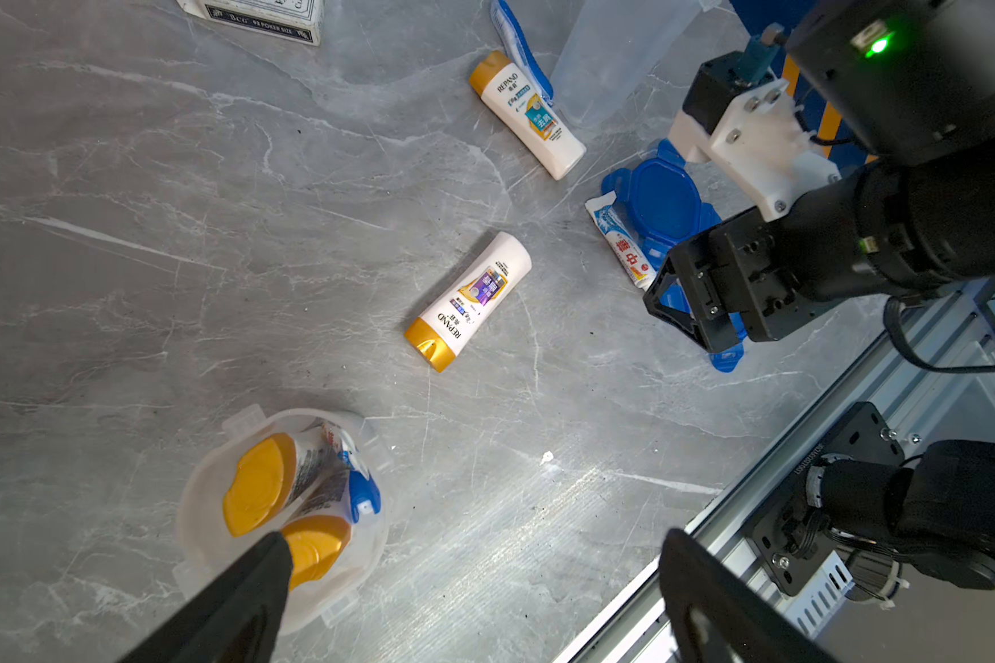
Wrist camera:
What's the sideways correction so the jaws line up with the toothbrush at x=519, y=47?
right 4.1 centimetres
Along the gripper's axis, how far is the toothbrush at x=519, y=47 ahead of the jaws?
37.6 centimetres
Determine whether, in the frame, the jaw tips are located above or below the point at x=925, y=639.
above
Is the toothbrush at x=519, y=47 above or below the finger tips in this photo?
above
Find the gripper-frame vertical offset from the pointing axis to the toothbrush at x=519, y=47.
up 15.3 centimetres
